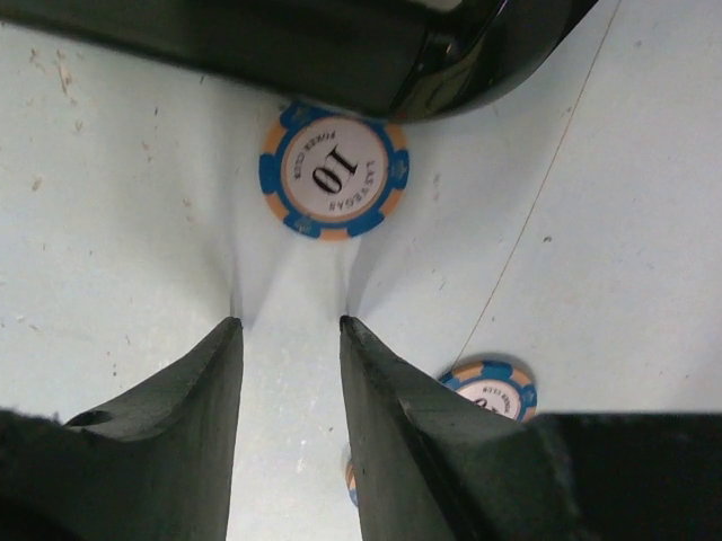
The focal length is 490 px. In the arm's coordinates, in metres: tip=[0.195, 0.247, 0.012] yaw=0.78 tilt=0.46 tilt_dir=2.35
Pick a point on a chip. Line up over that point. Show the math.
Chip: pixel (333, 160)
Spot straight below the gripper: (291, 323)
Offset right in the picture ≈ 0.012 m
Offset up in the picture ≈ 0.052 m
Picture right, in the arm's axes = (cos(yaw), sin(yaw)) = (cos(0.78), sin(0.78)) = (0.711, 0.703)
Picture up, in the arm's axes = (-sin(yaw), cos(yaw)) = (-0.703, 0.711)
Move = offset right · picture right + offset up · picture up = 0.012 · (0.711, 0.703) + 0.052 · (-0.703, 0.711) = (-0.028, 0.045) m
Goal = tip + move = (0.195, 0.247) + (-0.028, 0.045) = (0.167, 0.292) m
Length of the move = √((-0.028)² + 0.045²) = 0.053 m
Lined up already (within 0.02 m)? 0.053 ≥ 0.02, so no
